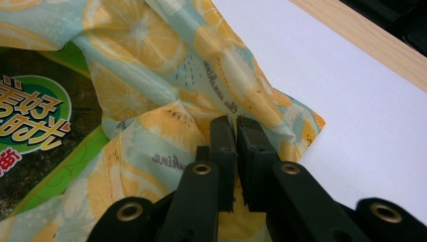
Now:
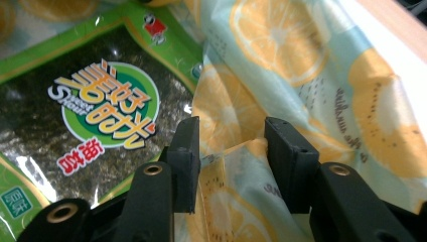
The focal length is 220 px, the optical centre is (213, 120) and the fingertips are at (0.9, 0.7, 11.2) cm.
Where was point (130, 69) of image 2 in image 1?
[36, 79]
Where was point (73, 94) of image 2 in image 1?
out of view
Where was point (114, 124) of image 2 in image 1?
[28, 132]
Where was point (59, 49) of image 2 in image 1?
out of view
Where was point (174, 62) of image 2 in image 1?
[80, 64]
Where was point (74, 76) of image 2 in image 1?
out of view
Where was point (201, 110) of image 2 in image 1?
[105, 103]
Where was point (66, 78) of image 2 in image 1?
out of view
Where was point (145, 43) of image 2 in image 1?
[48, 53]
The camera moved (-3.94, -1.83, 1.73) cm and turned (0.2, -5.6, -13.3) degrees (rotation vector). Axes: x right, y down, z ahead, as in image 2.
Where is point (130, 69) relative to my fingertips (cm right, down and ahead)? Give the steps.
Match in image 1: (36, 79)
Lens distortion: small
With the camera's turn undone = (36, 79) rotated by (-0.2, 5.6, 13.3) degrees = (82, 48)
Parallax in x = 82 - 130 = -48 px
Pixels from centre = 82 - 213 = -131 px
Depth = (focal length * move right - pixels from centre * move ahead) / parallax = (220 * (-3.94) - (-131) * 1.73) / (-48) = (-866.8 - (-226.63)) / (-48) = -640.17 / (-48) = 13.3 cm
Right of the camera = (x - centre x) * depth / focal length = (130 - 213) * 13.3 / 220 = -5.0 cm
Down from the camera = (y - centre y) * depth / focal length = (69 - 120) * 13.3 / 220 = -3.1 cm
Offset = (right, down, depth) - fingertips = (-5.0, -3.1, 13.3) - (0.9, 0.7, 11.2) = (-5.9, -3.8, 2.1) cm
Between the fingers? no
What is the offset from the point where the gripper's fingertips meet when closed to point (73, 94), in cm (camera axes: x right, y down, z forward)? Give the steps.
Match in image 1: out of view, so can't triangulate
Depth ~ 11.8 cm
Right of the camera = (x - centre x) * depth / focal length = (73 - 213) * 11.8 / 220 = -7.5 cm
Down from the camera = (y - centre y) * depth / focal length = (94 - 120) * 11.8 / 220 = -1.4 cm
Offset = (right, down, depth) - fingertips = (-7.5, -1.4, 11.8) - (0.9, 0.7, 11.2) = (-8.4, -2.1, 0.6) cm
Between the fingers? no
